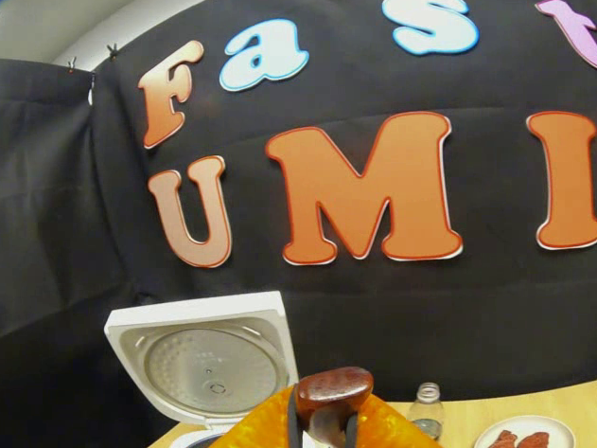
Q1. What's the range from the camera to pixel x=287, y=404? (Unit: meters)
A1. Somewhere near 0.098 meters.

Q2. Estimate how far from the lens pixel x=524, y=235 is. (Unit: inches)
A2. Roughly 17.6 inches from the viewpoint.

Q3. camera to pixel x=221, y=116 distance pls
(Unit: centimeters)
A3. I'd say 66.9 centimeters.

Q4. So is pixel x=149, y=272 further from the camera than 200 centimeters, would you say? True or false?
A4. False.

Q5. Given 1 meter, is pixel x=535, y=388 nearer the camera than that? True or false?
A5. True.

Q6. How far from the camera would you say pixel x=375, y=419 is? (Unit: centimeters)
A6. I'd say 8.6 centimeters.

